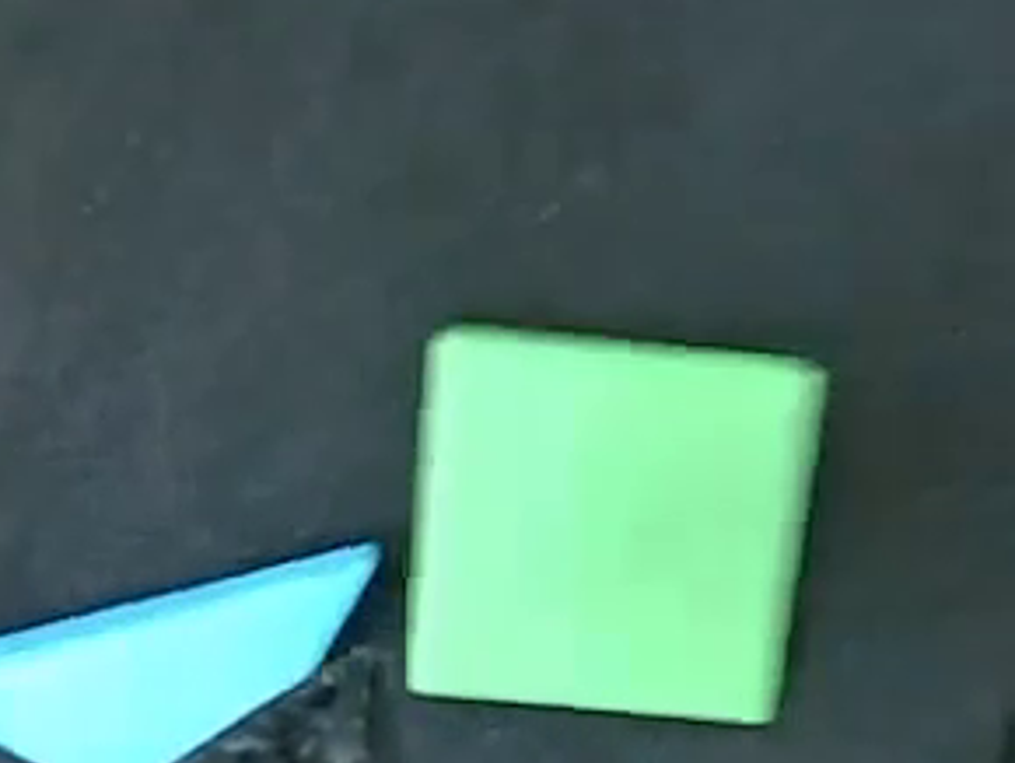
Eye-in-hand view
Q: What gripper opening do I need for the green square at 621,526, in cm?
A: I'd put it at 3.7 centimetres.
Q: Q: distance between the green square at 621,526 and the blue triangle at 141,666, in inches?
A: That's roughly 1.9 inches.
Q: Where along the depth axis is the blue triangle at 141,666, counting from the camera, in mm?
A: I'd say 154 millimetres.
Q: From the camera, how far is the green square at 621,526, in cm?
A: I'd estimate 14.8 centimetres.
